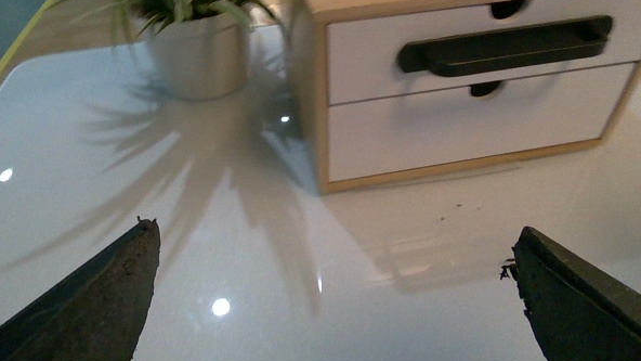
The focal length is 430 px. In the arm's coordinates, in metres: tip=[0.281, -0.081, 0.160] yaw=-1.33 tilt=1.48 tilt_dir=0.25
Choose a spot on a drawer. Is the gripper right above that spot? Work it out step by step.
Drawer: at (370, 60)
Going straight down, the gripper lands: below the picture
Error right in the picture ≈ 0.054 m
Error up in the picture ≈ 0.284 m
Picture right, in the arm's axes = (cos(yaw), sin(yaw)) = (cos(-1.33), sin(-1.33)) = (0.238, -0.971)
Picture up, in the arm's axes = (-sin(yaw), cos(yaw)) = (0.971, 0.238)
Move = error right * picture right + error up * picture up = 0.054 * (0.238, -0.971) + 0.284 * (0.971, 0.238) = (0.289, 0.015) m
New position = tip + move = (0.281, -0.081) + (0.289, 0.015) = (0.570, -0.066) m
Length of the move = sqrt(0.289^2 + 0.015^2) = 0.289 m
Lined up (within 0.02 m)? 0.289 >= 0.02, so no
